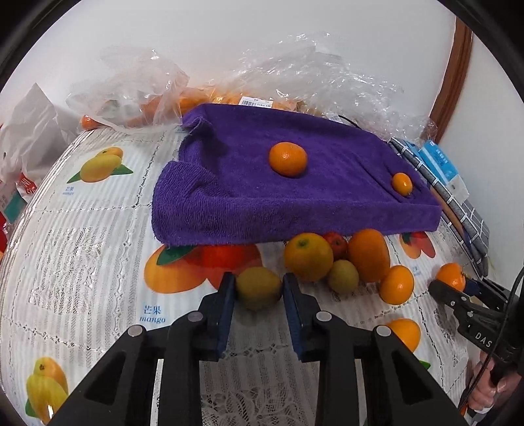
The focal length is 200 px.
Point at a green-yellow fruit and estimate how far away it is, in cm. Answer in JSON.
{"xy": [259, 287], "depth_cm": 10.8}
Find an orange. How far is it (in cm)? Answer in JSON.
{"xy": [288, 159], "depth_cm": 19.1}
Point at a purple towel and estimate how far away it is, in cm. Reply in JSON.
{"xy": [348, 163], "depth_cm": 26.5}
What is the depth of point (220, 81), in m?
0.31
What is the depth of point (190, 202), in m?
0.11
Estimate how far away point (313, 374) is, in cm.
9.5
